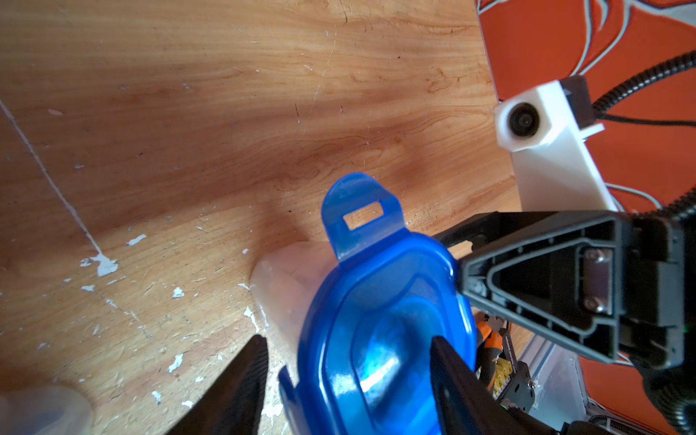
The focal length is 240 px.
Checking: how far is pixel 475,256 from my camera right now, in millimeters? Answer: The camera is 125 mm from pixel 475,256.
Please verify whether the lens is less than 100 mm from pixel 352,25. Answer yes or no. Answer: no
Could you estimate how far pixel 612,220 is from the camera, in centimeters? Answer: The camera is 12.0 cm from pixel 612,220.
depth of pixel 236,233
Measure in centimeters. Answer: I'd estimate 19.4 cm.
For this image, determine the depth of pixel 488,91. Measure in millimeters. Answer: It's roughly 411 mm from the lens.
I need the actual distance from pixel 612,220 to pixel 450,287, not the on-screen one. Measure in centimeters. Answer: It comes to 8.7 cm.
